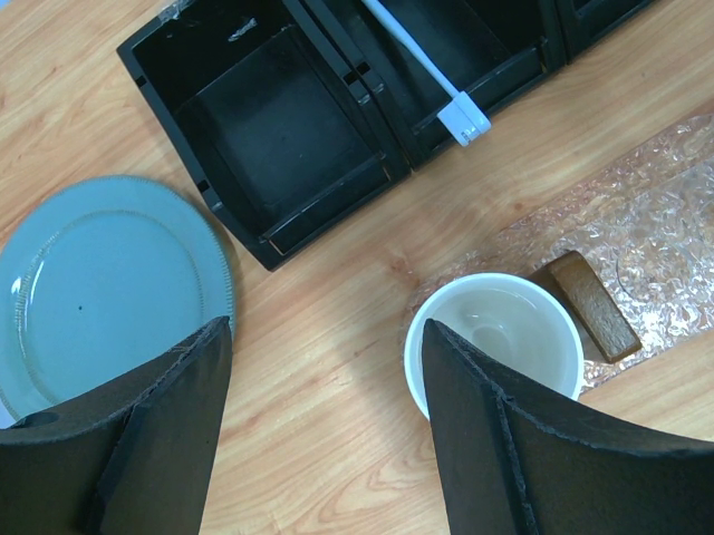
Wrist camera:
**Say the depth of the white stick at (461, 116). (in inches)**
roughly 11.8 in

**Depth of the spot at pixel (224, 165) from the viewer, in inches?**
roughly 14.8 in

**How far does the spot at pixel (11, 214) lie from the point of view of this shot, in inches?**
roughly 16.2 in

**Between the spot at pixel (279, 107) and the spot at pixel (415, 159), what's closest to the camera?**
the spot at pixel (415, 159)

